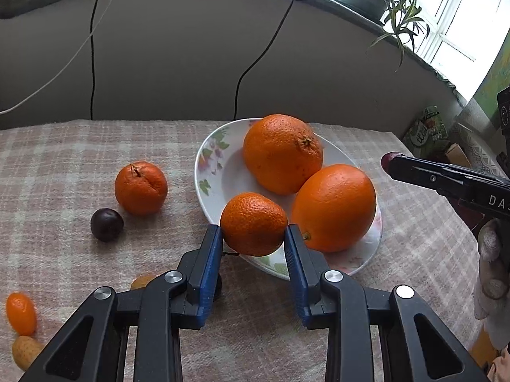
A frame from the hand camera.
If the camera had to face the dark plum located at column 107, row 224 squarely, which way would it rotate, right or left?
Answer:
Left
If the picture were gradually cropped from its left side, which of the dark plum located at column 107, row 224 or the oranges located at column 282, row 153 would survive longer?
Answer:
The oranges
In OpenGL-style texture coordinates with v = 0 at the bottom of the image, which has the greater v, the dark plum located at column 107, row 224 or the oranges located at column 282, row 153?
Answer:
The oranges
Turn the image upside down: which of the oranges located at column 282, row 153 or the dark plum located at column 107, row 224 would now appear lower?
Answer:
The oranges
